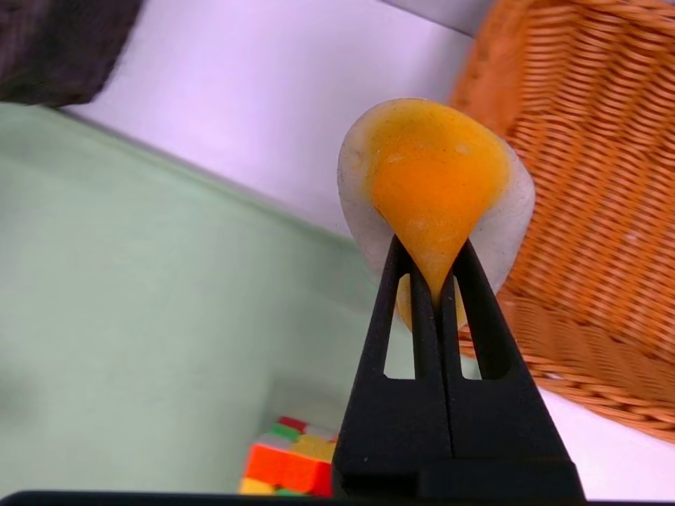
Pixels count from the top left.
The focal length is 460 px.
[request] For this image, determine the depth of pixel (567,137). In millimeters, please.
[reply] About 294 mm from the camera.
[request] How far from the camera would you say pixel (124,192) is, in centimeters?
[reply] Estimated at 33.0 cm.
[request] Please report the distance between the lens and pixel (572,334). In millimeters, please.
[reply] 255 mm or so.
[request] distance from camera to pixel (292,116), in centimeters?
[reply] That's 32.5 cm.
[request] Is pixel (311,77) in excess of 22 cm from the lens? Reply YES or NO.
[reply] YES.
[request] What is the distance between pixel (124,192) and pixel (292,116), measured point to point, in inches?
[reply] 5.0 in or so.
